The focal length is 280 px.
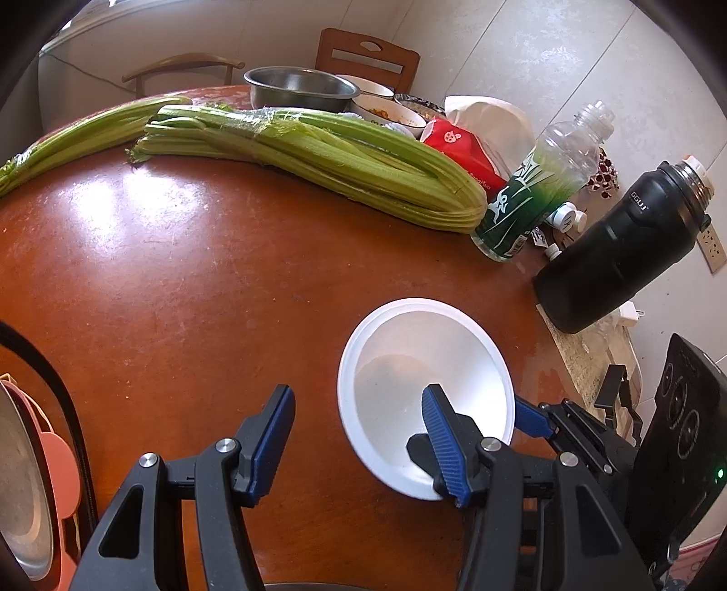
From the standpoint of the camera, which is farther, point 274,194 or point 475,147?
point 475,147

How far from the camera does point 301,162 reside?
0.748ft

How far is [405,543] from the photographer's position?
5.27 inches

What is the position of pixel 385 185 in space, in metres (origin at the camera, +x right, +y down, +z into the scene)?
(0.023, -0.121, 0.234)

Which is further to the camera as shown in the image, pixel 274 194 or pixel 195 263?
pixel 274 194

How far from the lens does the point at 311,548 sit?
0.387ft

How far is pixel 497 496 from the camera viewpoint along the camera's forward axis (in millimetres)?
53

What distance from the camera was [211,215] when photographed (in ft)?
0.657

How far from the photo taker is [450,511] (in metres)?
0.153

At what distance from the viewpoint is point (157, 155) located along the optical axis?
211 mm

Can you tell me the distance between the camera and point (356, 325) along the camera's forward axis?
19.8 centimetres

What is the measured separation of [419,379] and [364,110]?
318mm

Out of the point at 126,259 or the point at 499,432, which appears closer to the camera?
the point at 499,432

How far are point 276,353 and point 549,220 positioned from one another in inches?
18.83

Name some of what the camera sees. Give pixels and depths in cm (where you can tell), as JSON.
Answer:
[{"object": "green drink bottle", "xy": [536, 187], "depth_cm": 21.4}, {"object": "round brown table", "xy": [182, 273], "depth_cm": 16.9}, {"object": "white foam bowl", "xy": [423, 368], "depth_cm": 16.2}, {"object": "red packet", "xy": [464, 150], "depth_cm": 27.6}, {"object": "black flask", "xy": [623, 250]}, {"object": "pink holder", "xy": [62, 473]}]

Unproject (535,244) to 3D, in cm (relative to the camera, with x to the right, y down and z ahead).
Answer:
(27.1, -11.4, 36.3)

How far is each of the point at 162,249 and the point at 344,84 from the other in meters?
0.356

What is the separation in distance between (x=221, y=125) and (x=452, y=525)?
392 mm
